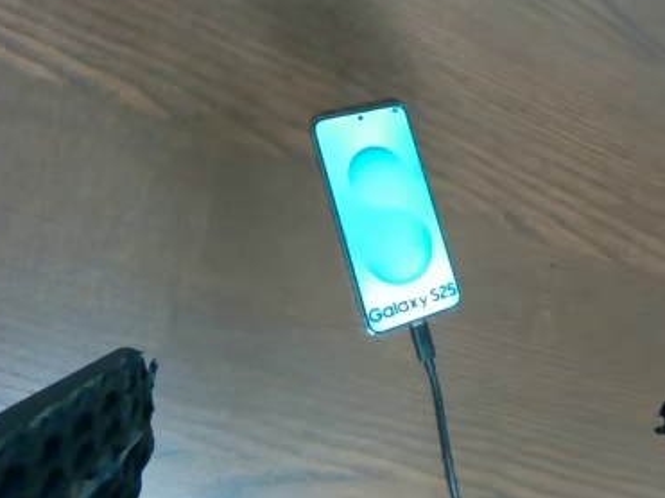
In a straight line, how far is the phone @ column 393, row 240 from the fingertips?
291 mm.
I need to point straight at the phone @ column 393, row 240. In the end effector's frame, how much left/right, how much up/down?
12 mm to the left / 134 mm down.
